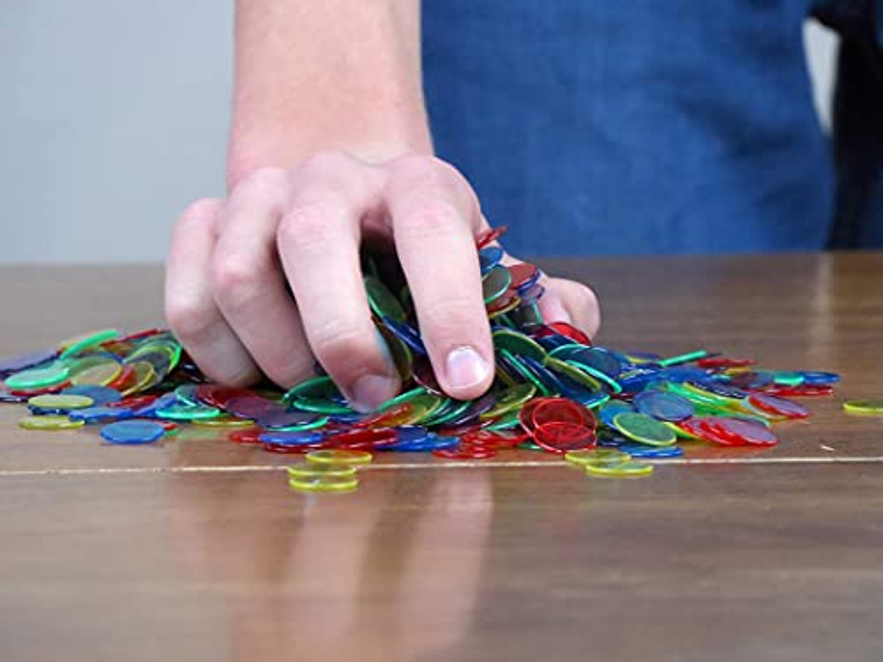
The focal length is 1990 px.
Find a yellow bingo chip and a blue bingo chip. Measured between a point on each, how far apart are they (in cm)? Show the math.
Yellow bingo chip: at (620, 470), depth: about 54.3 cm
Blue bingo chip: at (133, 431), depth: about 59.0 cm
Difference in the image plane: about 14.0 cm
Depth difference = 59.0 - 54.3 = 4.7 cm
Distance = sqrt(difference in the image plane^2 + depth difference^2) = sqrt(14.0^2 + 4.7^2) = 14.8 cm
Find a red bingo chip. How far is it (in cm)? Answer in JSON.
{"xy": [362, 438], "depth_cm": 57.6}
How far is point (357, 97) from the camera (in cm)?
76.6
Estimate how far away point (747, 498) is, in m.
0.516
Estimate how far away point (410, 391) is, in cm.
61.7
